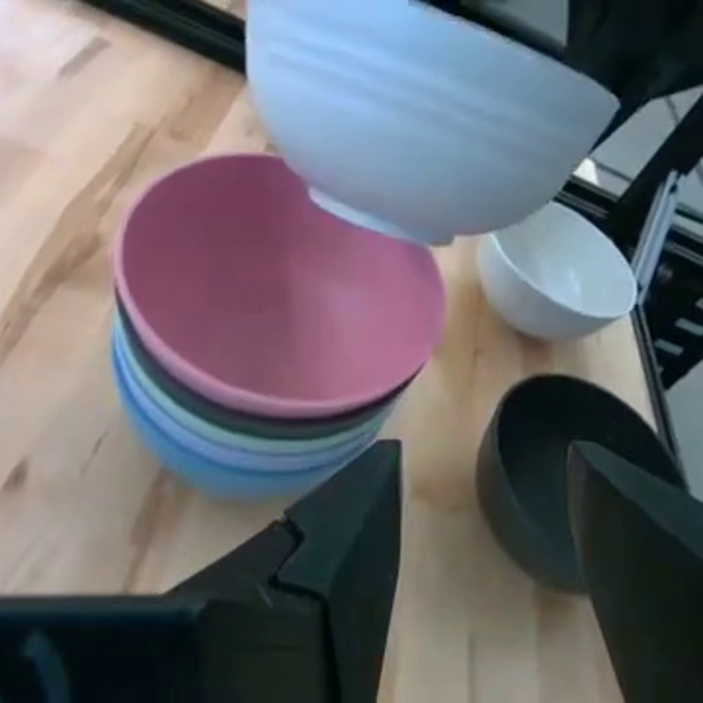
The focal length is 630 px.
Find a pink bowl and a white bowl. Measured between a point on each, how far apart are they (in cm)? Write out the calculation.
Pink bowl: at (288, 305), depth ≈ 36.4 cm
White bowl: at (434, 127), depth ≈ 20.2 cm
Offset in the image plane ≈ 9.4 cm
Depth offset = 36.4 - 20.2 = 16.2 cm
Total distance = √(offset in the image plane² + depth offset²) = √(9.4² + 16.2²) = 18.7 cm
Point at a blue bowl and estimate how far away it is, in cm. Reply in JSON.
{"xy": [235, 485], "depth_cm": 29.8}
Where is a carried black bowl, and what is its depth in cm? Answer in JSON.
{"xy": [555, 411], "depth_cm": 45.0}
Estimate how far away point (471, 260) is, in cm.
60.8
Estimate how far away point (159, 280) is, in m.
0.300
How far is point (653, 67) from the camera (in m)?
0.262
